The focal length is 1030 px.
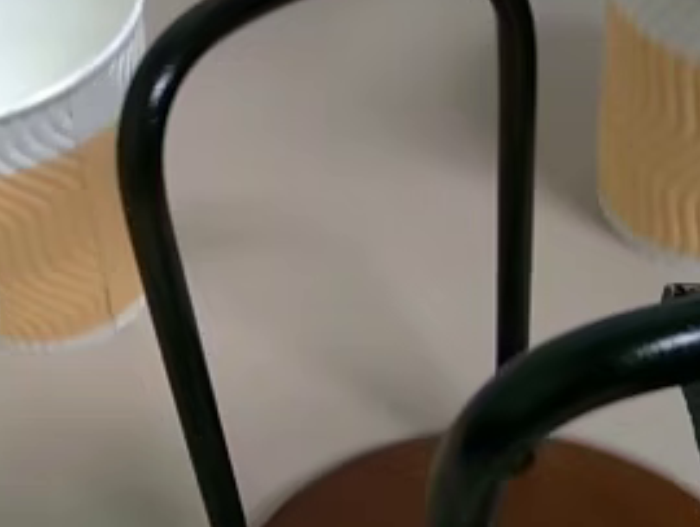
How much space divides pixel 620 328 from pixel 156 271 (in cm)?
6.4

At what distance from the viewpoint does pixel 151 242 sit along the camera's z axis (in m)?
0.122

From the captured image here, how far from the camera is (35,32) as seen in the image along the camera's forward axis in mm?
245

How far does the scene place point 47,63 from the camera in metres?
0.249

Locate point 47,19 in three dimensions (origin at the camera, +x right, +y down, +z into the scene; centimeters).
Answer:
(-7.4, -6.0, 24.3)

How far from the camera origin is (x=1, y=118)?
19.1 centimetres

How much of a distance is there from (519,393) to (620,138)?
7.41 inches

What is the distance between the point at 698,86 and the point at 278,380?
113mm

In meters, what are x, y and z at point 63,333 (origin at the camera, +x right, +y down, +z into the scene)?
(-0.072, 0.018, 0.252)

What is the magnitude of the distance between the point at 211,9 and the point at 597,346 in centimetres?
6.8

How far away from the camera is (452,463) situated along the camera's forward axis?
0.288 feet

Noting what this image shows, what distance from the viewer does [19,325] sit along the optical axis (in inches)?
9.70

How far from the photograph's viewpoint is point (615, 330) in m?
0.078

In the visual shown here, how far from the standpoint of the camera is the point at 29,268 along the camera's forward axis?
0.228m

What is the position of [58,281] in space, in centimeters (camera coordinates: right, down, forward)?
(-6.9, 0.4, 23.5)

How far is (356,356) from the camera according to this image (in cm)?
24.7
